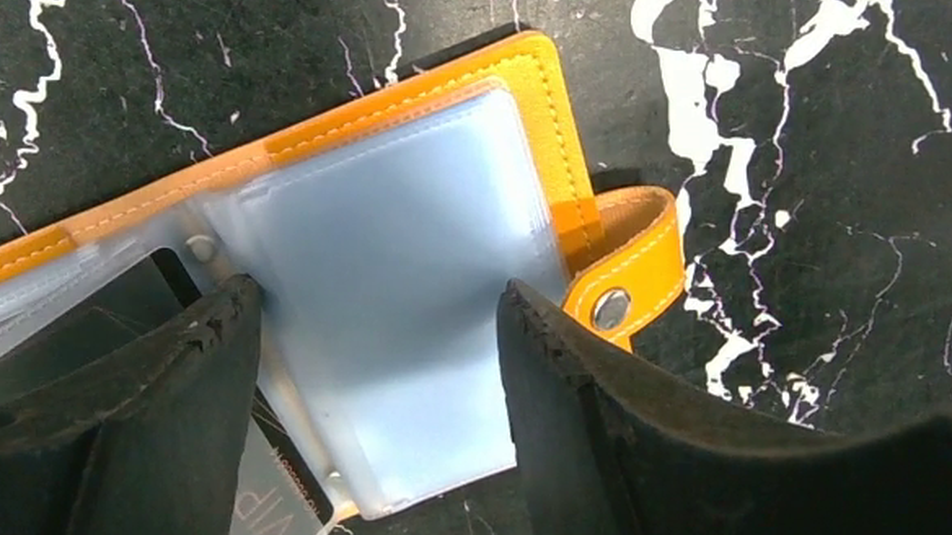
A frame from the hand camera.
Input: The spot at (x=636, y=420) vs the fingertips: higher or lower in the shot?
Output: In the shot, the spot at (x=636, y=420) appears lower than the fingertips.
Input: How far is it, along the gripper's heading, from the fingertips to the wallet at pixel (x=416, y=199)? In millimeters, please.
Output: Looks like 7mm.
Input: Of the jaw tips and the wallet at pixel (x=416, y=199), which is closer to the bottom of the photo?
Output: The jaw tips are nearer the bottom of the photo than the wallet at pixel (x=416, y=199).
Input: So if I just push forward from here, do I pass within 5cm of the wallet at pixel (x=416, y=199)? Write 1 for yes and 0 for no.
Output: 1
